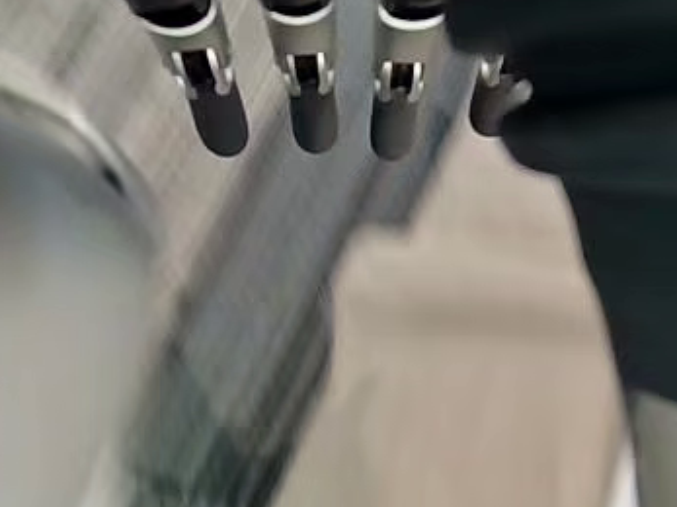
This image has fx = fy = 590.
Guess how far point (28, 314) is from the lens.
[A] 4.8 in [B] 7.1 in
B
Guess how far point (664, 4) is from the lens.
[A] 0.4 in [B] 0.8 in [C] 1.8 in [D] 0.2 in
C
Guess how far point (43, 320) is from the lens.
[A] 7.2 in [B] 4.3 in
A
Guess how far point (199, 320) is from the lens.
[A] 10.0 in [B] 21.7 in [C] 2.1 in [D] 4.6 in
B
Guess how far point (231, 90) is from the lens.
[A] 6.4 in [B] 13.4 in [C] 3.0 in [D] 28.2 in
A
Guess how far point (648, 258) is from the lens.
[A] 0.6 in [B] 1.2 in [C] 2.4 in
C
